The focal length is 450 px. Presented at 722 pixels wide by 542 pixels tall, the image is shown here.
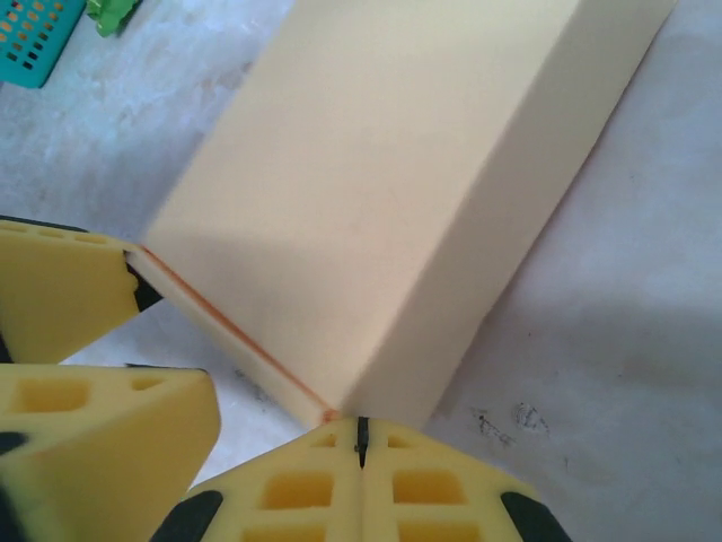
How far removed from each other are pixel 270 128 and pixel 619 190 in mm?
103

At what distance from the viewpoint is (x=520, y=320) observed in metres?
0.126

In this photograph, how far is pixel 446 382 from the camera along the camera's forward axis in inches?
5.07

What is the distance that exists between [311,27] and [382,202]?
0.080m

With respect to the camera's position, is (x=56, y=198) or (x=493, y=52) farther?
(x=56, y=198)

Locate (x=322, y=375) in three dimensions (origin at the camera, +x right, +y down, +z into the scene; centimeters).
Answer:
(-0.9, 2.2, 9.7)

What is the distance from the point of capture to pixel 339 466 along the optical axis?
2.76 inches

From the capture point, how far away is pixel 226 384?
7.25 inches

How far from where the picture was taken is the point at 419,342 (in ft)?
0.348

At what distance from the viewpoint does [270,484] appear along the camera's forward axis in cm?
6.8

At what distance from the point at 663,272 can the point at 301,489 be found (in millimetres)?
100

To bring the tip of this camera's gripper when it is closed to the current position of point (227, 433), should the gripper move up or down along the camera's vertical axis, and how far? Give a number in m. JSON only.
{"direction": "down", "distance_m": 0.027}

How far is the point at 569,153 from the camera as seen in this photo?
11.8 centimetres

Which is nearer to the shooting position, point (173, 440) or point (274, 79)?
point (173, 440)

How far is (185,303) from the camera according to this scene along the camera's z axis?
0.127m

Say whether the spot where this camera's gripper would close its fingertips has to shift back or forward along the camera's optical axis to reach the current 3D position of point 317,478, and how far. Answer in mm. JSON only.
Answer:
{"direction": "back", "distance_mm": 23}

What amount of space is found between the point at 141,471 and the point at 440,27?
0.117m

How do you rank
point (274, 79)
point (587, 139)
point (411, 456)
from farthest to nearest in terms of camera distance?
point (274, 79), point (587, 139), point (411, 456)

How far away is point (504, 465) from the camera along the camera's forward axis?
118 millimetres

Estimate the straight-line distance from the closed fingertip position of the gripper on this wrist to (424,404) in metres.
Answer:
0.034

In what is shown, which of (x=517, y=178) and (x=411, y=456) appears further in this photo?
(x=517, y=178)

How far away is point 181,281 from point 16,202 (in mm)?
372

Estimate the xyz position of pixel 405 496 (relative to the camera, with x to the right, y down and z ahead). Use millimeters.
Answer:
(7, 36, 72)

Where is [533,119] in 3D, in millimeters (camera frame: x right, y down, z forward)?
(39, -35, 99)

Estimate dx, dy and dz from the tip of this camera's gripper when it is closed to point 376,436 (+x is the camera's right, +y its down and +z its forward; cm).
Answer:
(0.2, -0.6, -1.2)

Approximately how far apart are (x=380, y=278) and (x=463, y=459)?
41 mm

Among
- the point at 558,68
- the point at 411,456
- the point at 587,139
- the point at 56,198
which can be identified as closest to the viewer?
the point at 411,456
